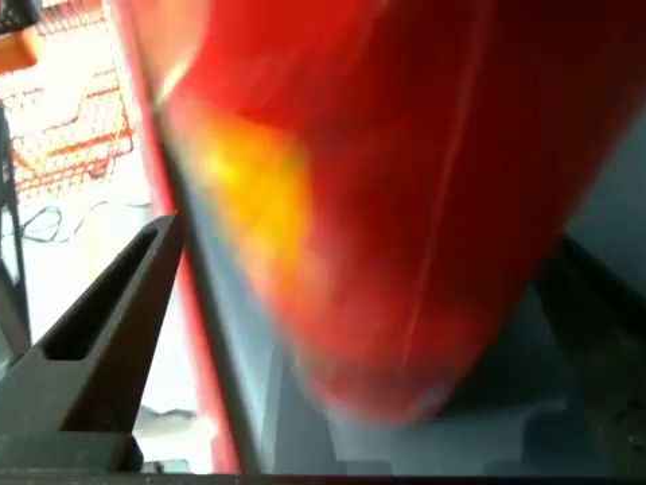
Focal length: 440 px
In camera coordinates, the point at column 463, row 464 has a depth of 152 mm.
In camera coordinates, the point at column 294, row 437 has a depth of 162 mm.
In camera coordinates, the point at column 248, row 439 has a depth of 162 mm.
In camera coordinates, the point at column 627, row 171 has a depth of 206 mm.
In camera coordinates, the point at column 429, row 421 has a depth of 160 mm.
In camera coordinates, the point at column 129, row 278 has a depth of 99 mm.
